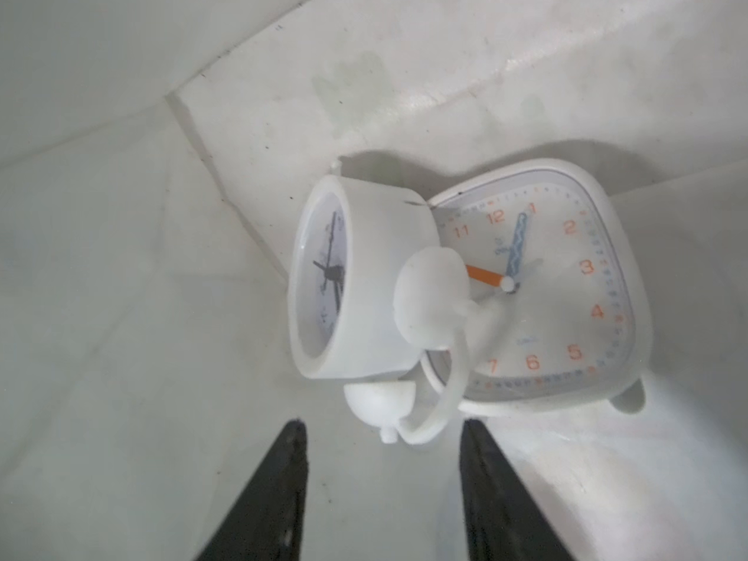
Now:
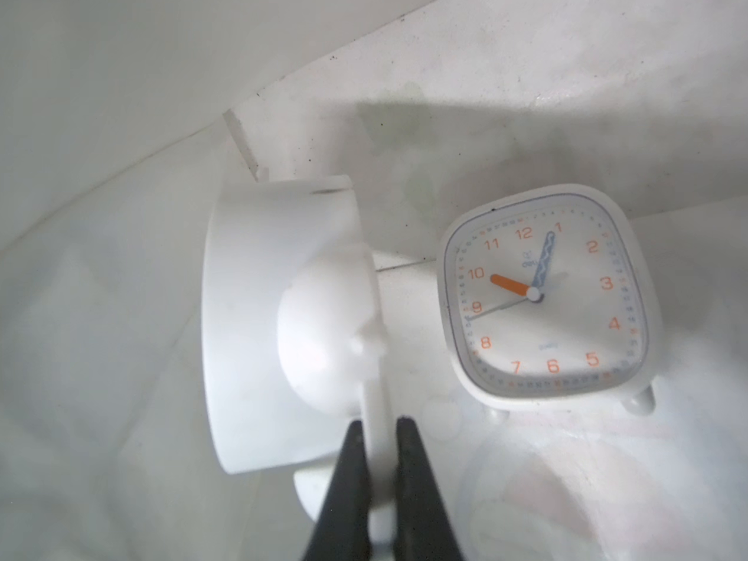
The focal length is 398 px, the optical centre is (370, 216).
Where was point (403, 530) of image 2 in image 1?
on the gripper
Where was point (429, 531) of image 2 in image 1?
on the gripper
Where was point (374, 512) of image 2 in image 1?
moved
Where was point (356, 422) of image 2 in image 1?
moved
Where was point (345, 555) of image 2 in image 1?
on the gripper
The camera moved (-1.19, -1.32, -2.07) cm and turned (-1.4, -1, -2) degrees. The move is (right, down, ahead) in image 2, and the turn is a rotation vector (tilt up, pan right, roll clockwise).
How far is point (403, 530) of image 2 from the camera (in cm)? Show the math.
Same point in image 1: it moves with the camera, so can't triangulate
Estimated depth ≈ 6.5 cm
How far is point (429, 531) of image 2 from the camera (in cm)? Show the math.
Same point in image 1: it moves with the camera, so can't triangulate
Estimated depth ≈ 6.2 cm
